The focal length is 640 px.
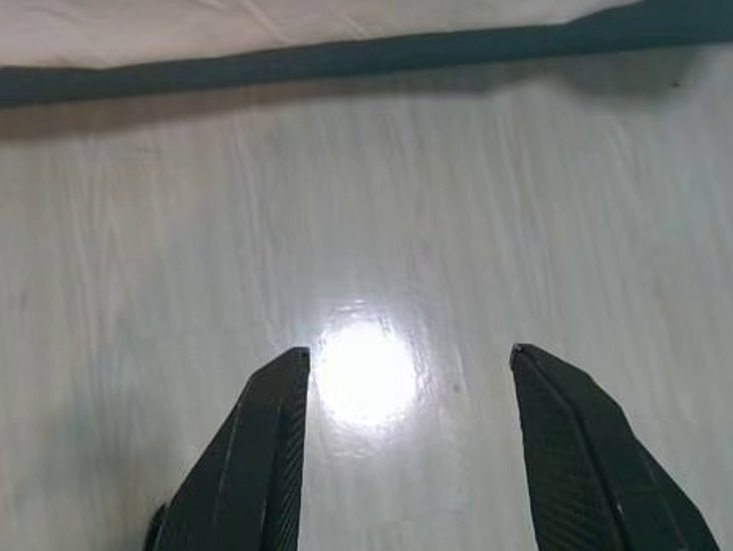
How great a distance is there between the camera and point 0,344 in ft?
2.10

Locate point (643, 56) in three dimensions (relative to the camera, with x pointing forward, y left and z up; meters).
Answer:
(0.783, -0.330, 0.261)

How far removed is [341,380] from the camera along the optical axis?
67.2cm

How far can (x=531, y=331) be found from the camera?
2.322 ft

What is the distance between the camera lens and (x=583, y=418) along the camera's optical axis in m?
0.08

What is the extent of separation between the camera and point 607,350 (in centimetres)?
71.4

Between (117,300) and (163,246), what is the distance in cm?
7.2

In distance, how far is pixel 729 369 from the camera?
0.73 meters

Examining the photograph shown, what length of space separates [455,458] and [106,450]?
352 mm

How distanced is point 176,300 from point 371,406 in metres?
0.23

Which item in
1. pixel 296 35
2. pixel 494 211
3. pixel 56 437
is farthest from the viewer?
pixel 494 211

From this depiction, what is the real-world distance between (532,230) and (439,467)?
0.919ft

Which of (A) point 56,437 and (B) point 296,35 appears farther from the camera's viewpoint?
(A) point 56,437

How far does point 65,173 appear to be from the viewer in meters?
0.68

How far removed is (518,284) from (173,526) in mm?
673

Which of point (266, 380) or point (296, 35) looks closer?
point (266, 380)

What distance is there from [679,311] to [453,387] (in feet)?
0.91

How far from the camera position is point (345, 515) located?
65.1 cm

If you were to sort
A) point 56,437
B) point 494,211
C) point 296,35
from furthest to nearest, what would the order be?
point 494,211, point 56,437, point 296,35

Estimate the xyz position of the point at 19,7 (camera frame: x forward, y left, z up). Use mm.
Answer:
(458, 249, 193)

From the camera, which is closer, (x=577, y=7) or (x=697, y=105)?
(x=577, y=7)

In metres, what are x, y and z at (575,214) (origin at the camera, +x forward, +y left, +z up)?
(0.743, -0.237, 0.069)

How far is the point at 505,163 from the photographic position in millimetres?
741
